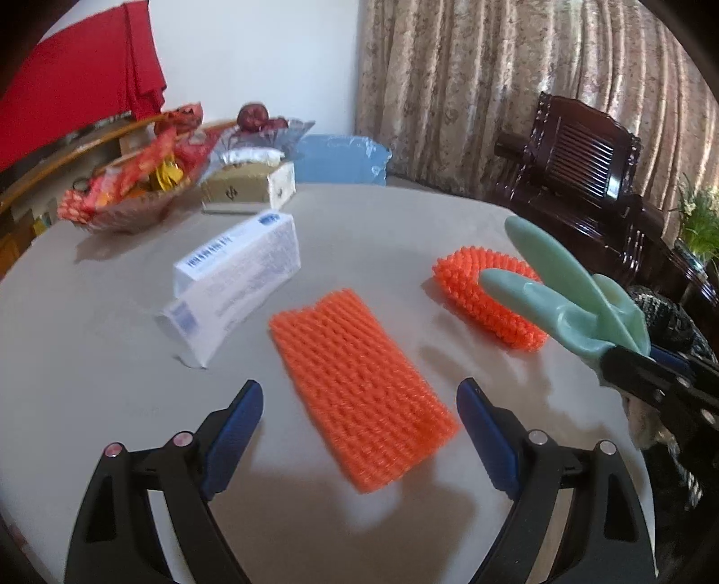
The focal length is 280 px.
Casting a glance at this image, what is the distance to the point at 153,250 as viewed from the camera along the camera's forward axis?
0.276 meters

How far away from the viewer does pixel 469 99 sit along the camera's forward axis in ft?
4.510

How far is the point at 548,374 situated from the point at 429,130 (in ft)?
6.891

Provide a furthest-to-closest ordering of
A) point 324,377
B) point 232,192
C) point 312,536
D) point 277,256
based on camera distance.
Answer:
point 232,192
point 277,256
point 324,377
point 312,536

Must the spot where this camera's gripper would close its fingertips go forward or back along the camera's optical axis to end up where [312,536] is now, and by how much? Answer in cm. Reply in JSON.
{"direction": "back", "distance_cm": 3.1}

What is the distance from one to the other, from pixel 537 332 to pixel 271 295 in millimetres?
213

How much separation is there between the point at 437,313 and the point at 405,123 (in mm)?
2138

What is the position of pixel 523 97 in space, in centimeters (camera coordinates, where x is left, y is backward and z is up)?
(-105.1, -114.5, 133.5)

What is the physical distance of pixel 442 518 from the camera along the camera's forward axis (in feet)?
0.353

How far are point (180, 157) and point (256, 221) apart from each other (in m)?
0.293

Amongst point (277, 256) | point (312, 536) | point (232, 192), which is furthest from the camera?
point (232, 192)

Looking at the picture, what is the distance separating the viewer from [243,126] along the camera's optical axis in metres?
0.468

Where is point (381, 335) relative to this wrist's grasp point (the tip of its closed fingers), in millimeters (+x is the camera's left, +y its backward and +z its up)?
(-15, -52, 15)

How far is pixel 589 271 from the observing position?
2.774 ft

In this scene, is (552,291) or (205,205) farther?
(205,205)

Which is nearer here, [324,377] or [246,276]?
[324,377]

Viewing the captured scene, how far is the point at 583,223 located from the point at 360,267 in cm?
123.3

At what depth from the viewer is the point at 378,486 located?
4.72 inches

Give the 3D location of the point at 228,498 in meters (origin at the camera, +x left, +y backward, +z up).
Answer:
(0.070, -0.108, -0.103)

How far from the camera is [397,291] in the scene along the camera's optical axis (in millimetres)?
237

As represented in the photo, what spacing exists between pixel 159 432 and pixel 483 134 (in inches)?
82.01

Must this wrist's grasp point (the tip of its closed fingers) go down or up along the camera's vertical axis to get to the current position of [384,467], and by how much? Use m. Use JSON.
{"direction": "down", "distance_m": 0.049}

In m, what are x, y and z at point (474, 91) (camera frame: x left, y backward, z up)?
(-0.771, -1.317, 1.445)

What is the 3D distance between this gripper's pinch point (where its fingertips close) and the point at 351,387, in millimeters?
27

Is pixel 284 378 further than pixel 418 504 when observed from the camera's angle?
Yes

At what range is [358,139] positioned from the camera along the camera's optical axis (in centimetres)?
78.9

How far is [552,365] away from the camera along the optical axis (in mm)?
181
